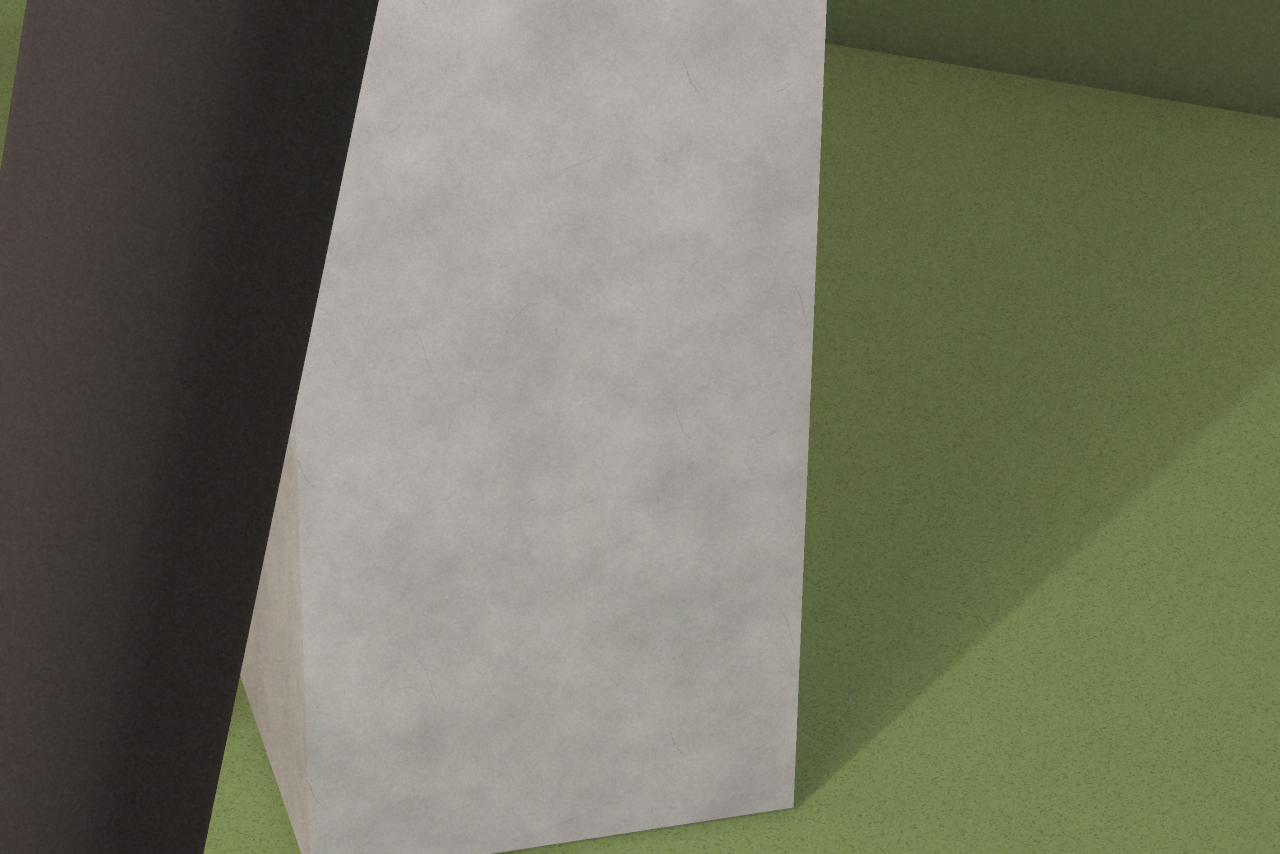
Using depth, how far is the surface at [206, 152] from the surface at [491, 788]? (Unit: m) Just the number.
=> 1.86
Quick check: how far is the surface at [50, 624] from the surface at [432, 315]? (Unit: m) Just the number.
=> 1.61
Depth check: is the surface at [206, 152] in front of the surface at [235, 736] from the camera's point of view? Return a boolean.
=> true
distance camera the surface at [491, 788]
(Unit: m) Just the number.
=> 2.50
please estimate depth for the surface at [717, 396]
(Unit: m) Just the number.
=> 2.40
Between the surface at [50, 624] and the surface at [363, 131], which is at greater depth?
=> surface at [363, 131]
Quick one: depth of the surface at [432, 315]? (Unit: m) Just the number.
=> 2.32
